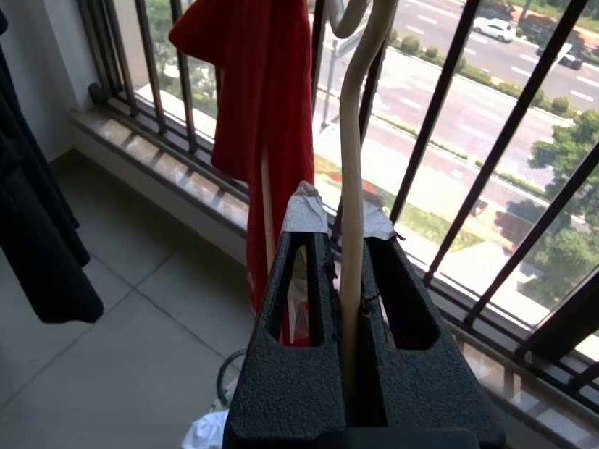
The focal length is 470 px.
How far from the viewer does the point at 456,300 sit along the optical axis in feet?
3.815

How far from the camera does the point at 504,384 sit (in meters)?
1.095

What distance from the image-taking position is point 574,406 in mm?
1058

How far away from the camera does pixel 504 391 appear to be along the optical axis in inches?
42.71

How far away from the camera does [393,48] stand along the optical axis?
2.880 ft

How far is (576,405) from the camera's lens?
1.056 m

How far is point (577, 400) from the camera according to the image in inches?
41.50
